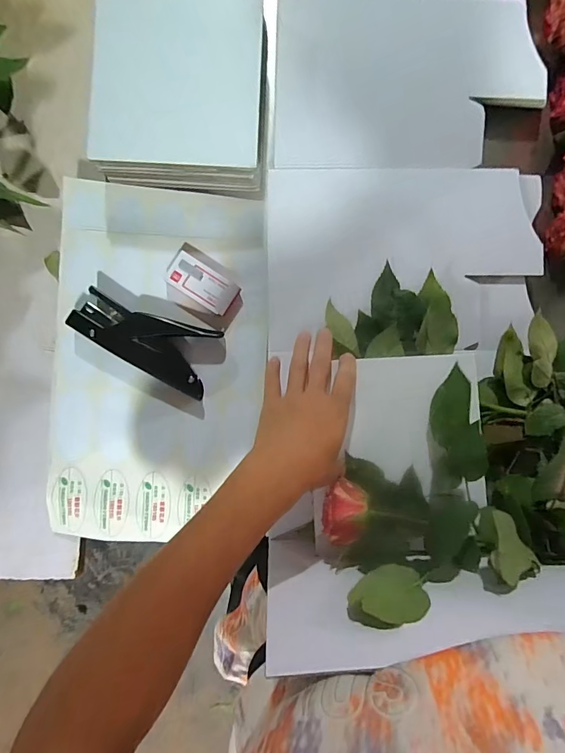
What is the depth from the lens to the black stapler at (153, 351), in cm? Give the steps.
Edges: (65, 322), (191, 367)
Real size across the view ≈ 13.8 cm
Size in the image = √((191 − 65)² + (367 − 322)²) = 134 px
Focal length ≈ 420 px
Depth = focal length × real size ÷ size in the image = 420 × 13.8 ÷ 134 = 43.3 cm
